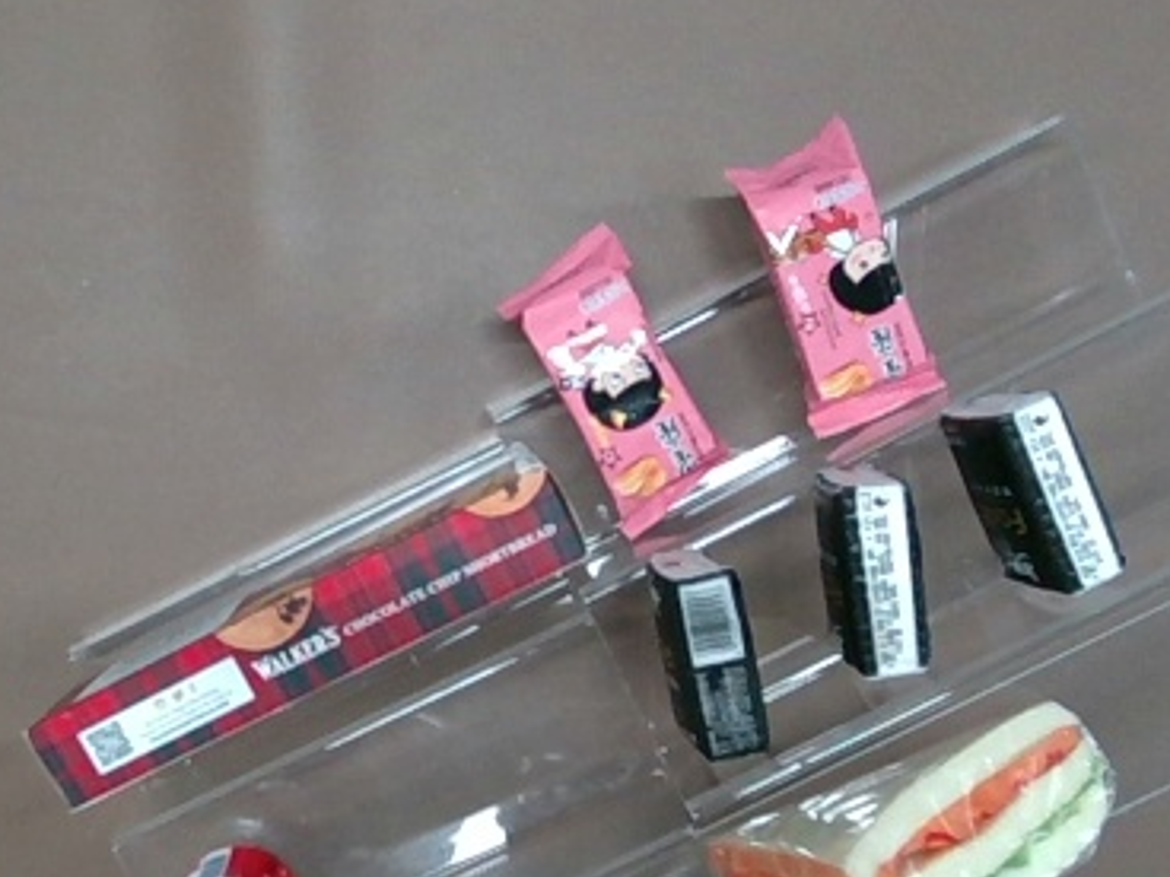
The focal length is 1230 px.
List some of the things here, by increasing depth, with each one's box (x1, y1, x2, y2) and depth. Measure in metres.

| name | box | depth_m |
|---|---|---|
| small black box | [941, 391, 1125, 594] | 0.447 |
| small black box | [814, 470, 932, 677] | 0.449 |
| small black box | [649, 550, 769, 759] | 0.460 |
| red plaid cookie box | [29, 467, 582, 807] | 0.493 |
| pink snack packet | [728, 118, 944, 438] | 0.515 |
| pink snack packet | [499, 226, 722, 537] | 0.516 |

